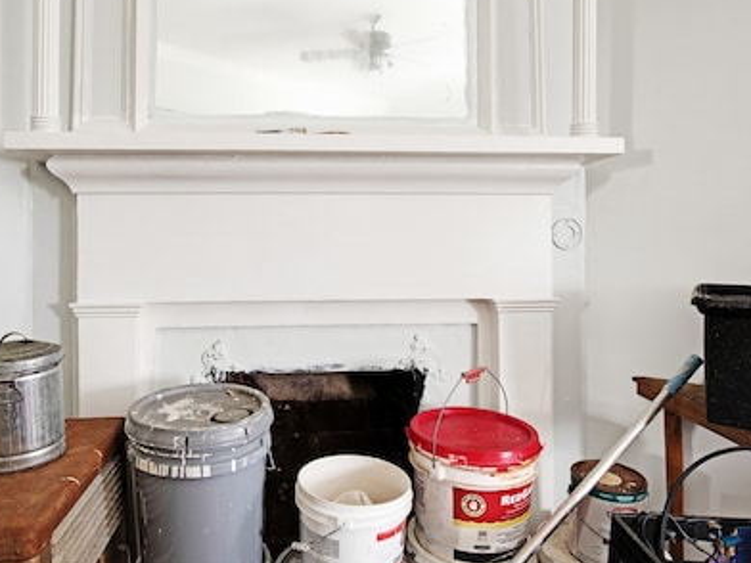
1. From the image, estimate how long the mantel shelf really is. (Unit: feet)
4.9 feet
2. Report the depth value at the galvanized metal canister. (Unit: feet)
4.4 feet
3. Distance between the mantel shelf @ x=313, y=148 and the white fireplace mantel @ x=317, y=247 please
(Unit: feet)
0.9 feet
